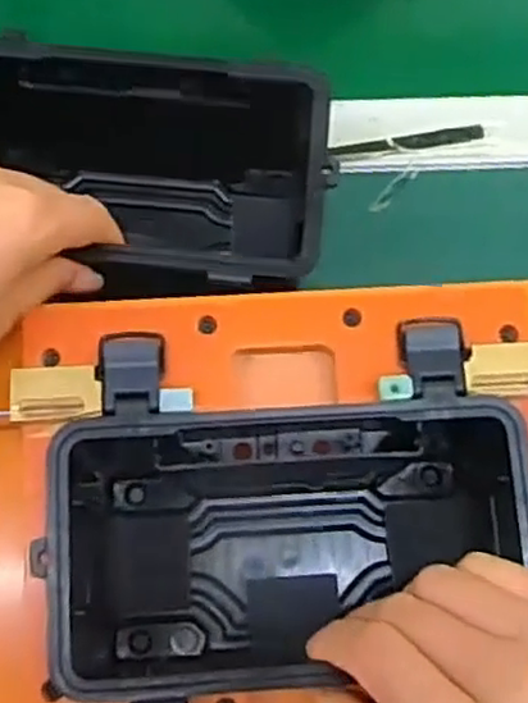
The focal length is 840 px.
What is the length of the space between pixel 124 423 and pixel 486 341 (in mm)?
140

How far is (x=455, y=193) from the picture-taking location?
0.459m

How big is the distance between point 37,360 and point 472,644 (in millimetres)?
187

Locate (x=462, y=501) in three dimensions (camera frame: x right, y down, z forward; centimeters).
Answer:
(8.8, 6.7, 37.0)

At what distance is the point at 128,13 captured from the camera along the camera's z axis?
41.75 inches

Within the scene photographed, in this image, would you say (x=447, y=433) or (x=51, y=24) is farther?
(x=51, y=24)

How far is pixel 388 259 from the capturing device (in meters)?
0.458

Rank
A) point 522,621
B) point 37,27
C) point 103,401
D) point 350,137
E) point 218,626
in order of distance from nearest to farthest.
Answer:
point 522,621 → point 103,401 → point 218,626 → point 350,137 → point 37,27

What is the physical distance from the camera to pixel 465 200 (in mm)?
460

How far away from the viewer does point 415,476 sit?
37.9 centimetres

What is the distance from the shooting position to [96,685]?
0.921ft

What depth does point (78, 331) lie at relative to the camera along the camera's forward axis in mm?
325

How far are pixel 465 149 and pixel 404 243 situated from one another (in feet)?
0.195

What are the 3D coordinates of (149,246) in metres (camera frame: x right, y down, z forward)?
(-0.056, -0.051, 0.419)

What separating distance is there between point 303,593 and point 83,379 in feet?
0.450

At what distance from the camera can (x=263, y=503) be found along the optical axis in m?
0.374

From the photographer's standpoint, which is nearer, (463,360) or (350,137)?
(463,360)

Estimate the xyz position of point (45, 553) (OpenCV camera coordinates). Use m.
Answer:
(-0.077, 0.072, 0.294)

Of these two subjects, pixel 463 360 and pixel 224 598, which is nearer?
pixel 463 360

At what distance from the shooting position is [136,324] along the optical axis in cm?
32.5

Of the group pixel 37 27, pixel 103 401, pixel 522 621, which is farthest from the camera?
pixel 37 27

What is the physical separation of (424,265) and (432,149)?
2.41 inches
